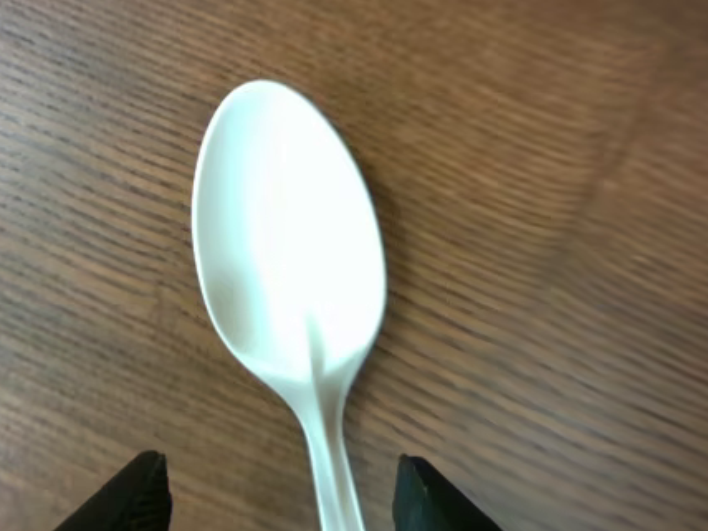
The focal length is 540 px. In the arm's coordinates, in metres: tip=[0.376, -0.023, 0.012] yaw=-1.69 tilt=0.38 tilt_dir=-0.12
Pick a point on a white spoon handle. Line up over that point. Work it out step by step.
White spoon handle: pixel (336, 502)
Where the gripper would land: (281, 433)
Error right in the image ≈ 0.013 m
Error up in the image ≈ -0.014 m
Image right, in the arm's axes = (cos(yaw), sin(yaw)) = (cos(-1.69), sin(-1.69)) = (-0.119, -0.993)
Image up, in the arm's axes = (-sin(yaw), cos(yaw)) = (0.993, -0.119)
Move = error right · image right + error up · image up = 0.013 · (-0.119, -0.993) + (-0.014) · (0.993, -0.119) = (-0.015, -0.011) m
New position = tip + move = (0.376, -0.023) + (-0.015, -0.011) = (0.361, -0.034) m
Length of the move = √((-0.015)² + (-0.011)²) = 0.019 m
Lined up before the move (within 0.02 m)? 0.019 < 0.02, so yes
